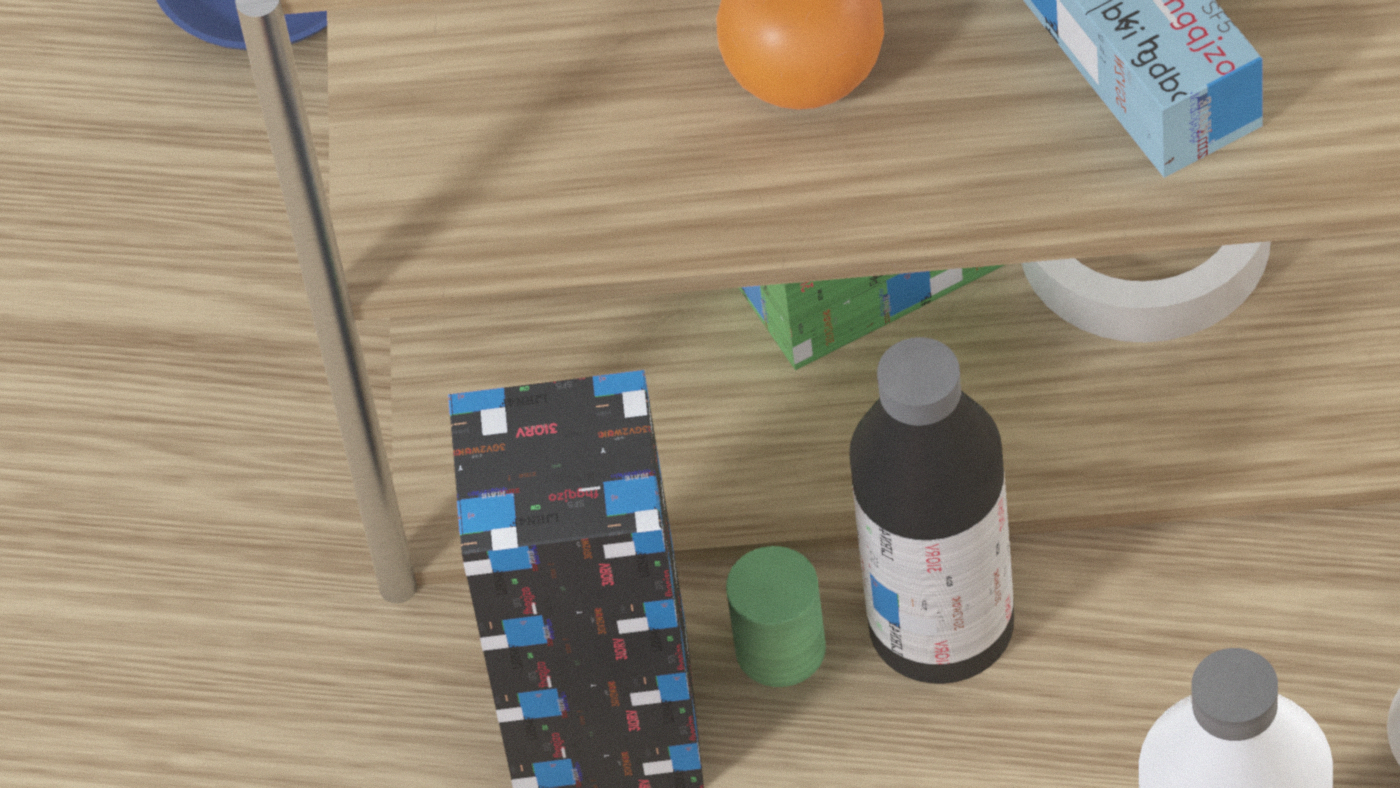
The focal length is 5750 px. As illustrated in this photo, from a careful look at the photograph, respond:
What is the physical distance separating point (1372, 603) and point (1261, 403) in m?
0.097

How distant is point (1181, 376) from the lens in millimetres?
2281

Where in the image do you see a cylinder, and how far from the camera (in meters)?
[776,616], 2.190 meters

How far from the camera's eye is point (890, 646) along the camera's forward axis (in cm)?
221.4

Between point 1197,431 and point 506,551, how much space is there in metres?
0.342

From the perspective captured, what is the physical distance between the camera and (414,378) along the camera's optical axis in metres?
2.311

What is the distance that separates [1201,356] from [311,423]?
358mm

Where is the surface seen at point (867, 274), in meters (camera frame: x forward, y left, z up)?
(2.106, -0.061, 0.044)

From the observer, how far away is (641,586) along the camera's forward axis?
2.082m

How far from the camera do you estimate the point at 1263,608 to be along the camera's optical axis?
2.230 metres

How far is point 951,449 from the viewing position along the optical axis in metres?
2.110

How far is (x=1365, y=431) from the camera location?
2260mm

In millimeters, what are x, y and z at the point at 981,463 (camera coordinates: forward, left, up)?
(2122, -104, -26)

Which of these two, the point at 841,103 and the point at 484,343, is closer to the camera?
the point at 841,103

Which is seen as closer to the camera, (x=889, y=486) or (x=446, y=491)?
(x=889, y=486)

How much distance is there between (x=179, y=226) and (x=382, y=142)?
249 millimetres

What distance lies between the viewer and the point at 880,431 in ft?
6.937
